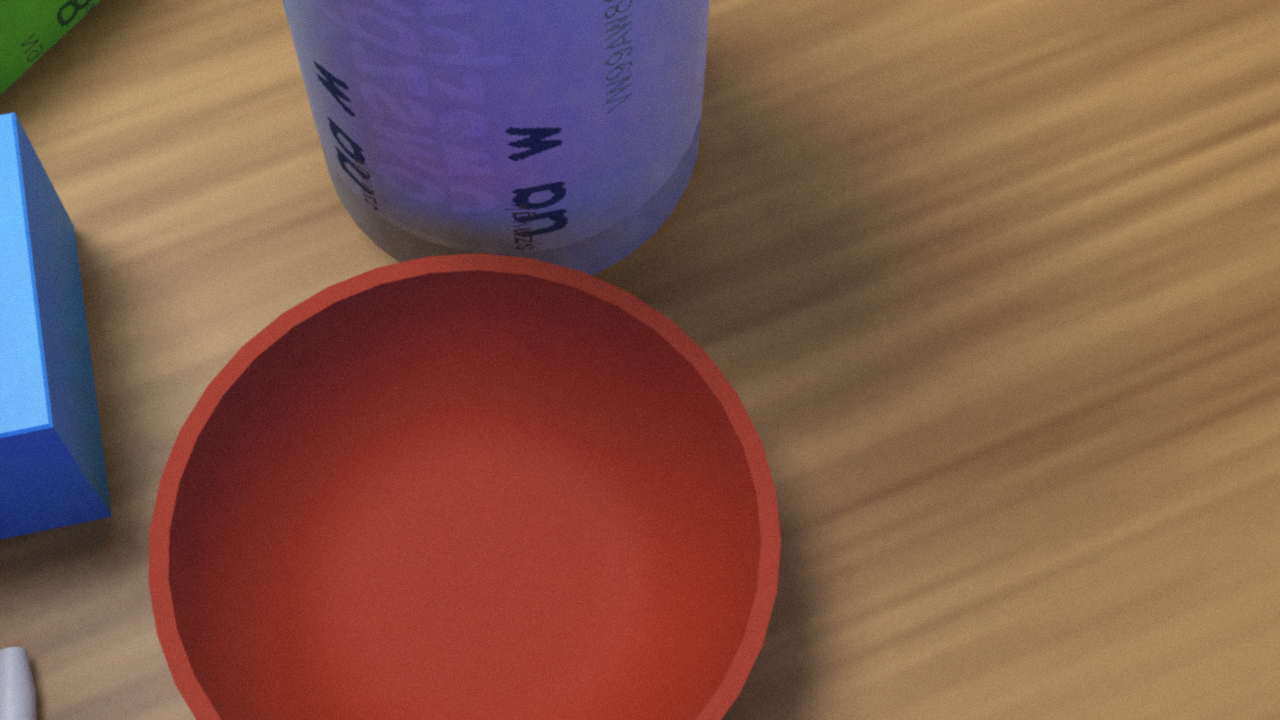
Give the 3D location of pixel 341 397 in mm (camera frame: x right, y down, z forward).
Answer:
(-49, 6, 343)

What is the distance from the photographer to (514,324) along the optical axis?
343 mm

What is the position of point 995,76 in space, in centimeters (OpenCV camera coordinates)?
(6.5, -5.2, 38.4)

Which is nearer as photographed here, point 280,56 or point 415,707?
point 415,707

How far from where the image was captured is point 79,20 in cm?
38.7

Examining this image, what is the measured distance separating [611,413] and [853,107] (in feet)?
0.26

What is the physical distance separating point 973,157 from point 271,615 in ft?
0.49

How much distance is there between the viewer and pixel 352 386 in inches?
13.51

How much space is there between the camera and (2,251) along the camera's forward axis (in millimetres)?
324

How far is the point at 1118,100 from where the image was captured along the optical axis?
1.255 ft

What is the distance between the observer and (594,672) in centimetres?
33.4

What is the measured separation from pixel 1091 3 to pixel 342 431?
0.528ft

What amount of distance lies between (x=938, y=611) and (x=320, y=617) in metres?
0.10

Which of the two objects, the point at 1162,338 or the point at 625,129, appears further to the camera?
the point at 1162,338

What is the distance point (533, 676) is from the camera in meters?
0.33

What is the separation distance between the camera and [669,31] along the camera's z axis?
315 millimetres
